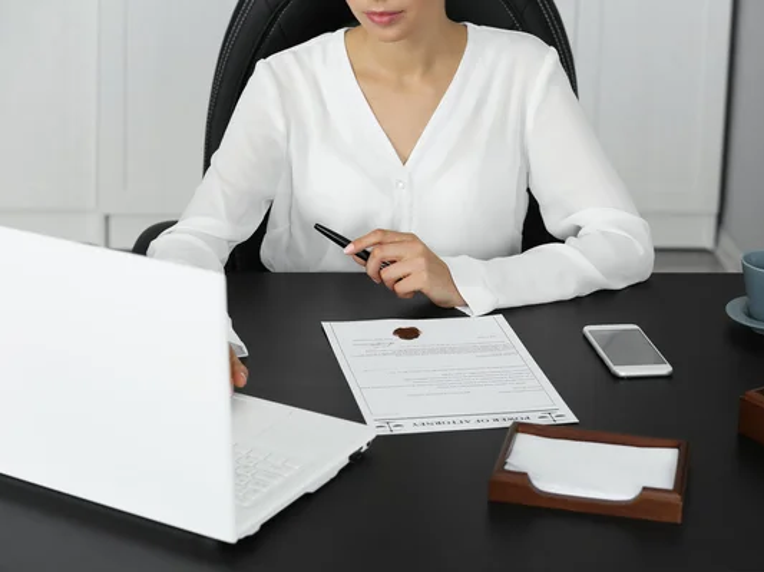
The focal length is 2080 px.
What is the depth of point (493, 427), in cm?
199.5
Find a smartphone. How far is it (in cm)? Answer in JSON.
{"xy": [627, 350], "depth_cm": 217.8}
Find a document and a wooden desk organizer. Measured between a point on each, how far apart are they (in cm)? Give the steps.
Document: pixel (443, 376), depth ≈ 209.8 cm
Wooden desk organizer: pixel (585, 505), depth ≈ 184.3 cm
Difference in the image plane ≈ 16.2 cm
Depth difference = 209.8 - 184.3 = 25.5 cm
Total distance = √(difference in the image plane² + depth difference²) = √(16.2² + 25.5²) = 30.2 cm
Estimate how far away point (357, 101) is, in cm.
265.2
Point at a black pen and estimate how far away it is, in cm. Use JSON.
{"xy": [344, 242], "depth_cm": 240.4}
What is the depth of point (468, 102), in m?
2.682
